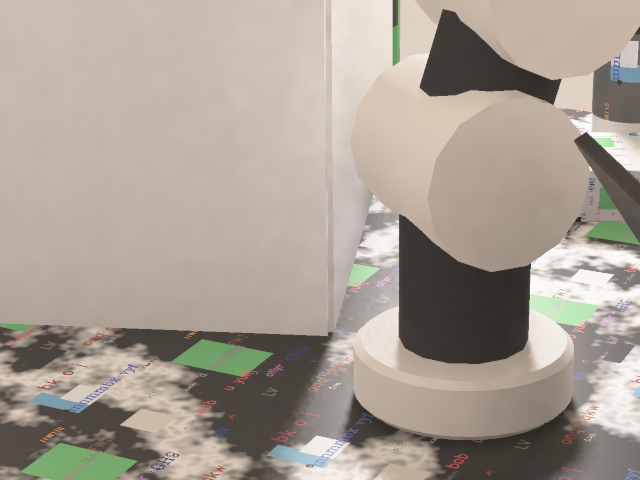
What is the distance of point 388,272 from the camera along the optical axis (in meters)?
1.204

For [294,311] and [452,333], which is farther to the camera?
[294,311]

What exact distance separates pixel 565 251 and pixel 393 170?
0.313 metres

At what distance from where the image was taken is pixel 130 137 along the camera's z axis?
107.6 cm

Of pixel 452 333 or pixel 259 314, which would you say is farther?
pixel 259 314

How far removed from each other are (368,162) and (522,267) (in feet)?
0.332

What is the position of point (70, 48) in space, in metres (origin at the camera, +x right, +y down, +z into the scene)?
(-0.146, -0.112, 1.061)

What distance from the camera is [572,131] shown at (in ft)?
3.074

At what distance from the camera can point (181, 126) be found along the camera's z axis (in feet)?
3.510

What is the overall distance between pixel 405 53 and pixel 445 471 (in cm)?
443.1

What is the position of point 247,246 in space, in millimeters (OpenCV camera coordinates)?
(-44, 4, 1092)

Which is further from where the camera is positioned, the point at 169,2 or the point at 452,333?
the point at 169,2

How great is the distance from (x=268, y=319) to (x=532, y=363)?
0.194 m

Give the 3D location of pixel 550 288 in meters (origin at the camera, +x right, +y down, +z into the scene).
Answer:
(0.150, 0.032, 1.174)

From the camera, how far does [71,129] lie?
1.079 m

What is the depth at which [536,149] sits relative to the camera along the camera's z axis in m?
0.932

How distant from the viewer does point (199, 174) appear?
1.079 metres

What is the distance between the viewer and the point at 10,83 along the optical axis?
107.3 centimetres

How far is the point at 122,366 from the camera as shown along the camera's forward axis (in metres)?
1.068

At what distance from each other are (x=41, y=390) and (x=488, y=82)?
1.039ft

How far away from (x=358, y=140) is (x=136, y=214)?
0.553ft
